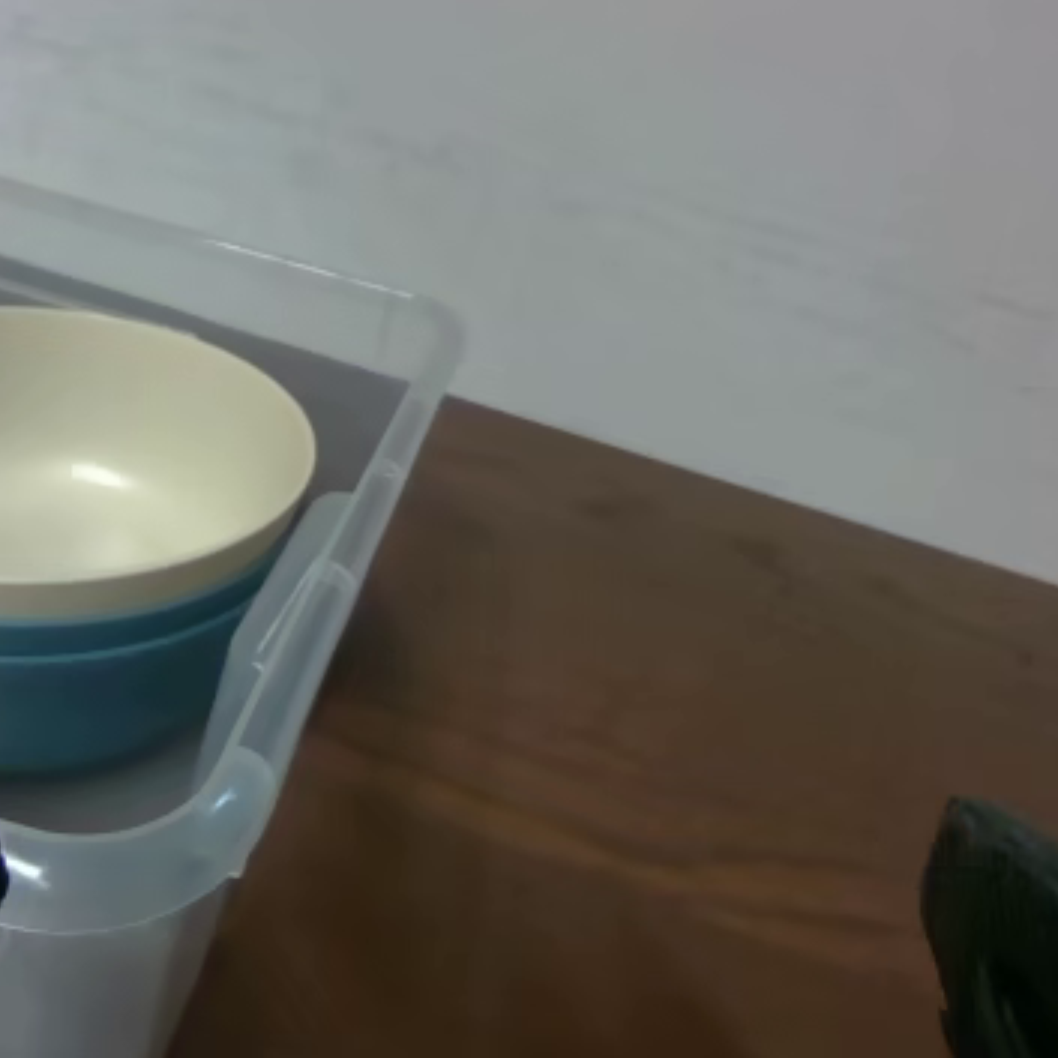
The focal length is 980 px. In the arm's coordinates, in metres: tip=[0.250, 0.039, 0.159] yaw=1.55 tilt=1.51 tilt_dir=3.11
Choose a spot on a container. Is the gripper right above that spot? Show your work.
Container: at (133, 834)
Spot straight below the gripper: below the image
Offset right in the image: about -0.038 m
Offset up in the image: about 0.029 m
Image right, in the arm's axes = (cos(yaw), sin(yaw)) = (cos(1.55), sin(1.55)) = (0.021, 1.000)
Image up, in the arm's axes = (-sin(yaw), cos(yaw)) = (-1.000, 0.021)
Move = offset right * image right + offset up * image up = -0.038 * (0.021, 1.000) + 0.029 * (-1.000, 0.021) = (-0.030, -0.037) m
Goal = tip + move = (0.250, 0.039) + (-0.030, -0.037) = (0.220, 0.002) m
Distance to move = sqrt((-0.030)^2 + (-0.037)^2) = 0.048 m
Lined up (within 0.02 m)? 0.048 >= 0.02, so no
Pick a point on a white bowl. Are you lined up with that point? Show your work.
White bowl: at (7, 463)
Spot straight below the gripper: below the image
Offset right in the image: about -0.149 m
Offset up in the image: about 0.259 m
Image right, in the arm's axes = (cos(yaw), sin(yaw)) = (cos(1.55), sin(1.55)) = (0.021, 1.000)
Image up, in the arm's axes = (-sin(yaw), cos(yaw)) = (-1.000, 0.021)
Move = offset right * image right + offset up * image up = -0.149 * (0.021, 1.000) + 0.259 * (-1.000, 0.021) = (-0.262, -0.144) m
Goal = tip + move = (0.250, 0.039) + (-0.262, -0.144) = (-0.012, -0.105) m
Distance to move = sqrt((-0.262)^2 + (-0.144)^2) = 0.299 m
Lined up (within 0.02 m)? 0.299 >= 0.02, so no
